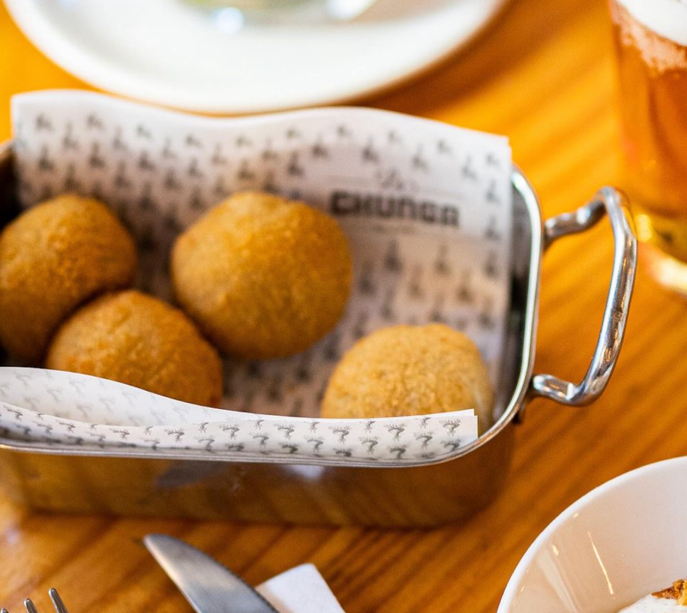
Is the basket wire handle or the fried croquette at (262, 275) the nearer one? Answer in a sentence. From the camera's viewpoint, the closer of the basket wire handle and the fried croquette at (262, 275) is the basket wire handle.
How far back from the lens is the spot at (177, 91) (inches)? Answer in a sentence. In this image, the depth of the spot at (177, 91) is roughly 15.8 in.
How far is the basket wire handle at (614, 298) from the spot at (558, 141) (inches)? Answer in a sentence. The distance from the basket wire handle at (614, 298) to the spot at (558, 141) is 4.6 in.
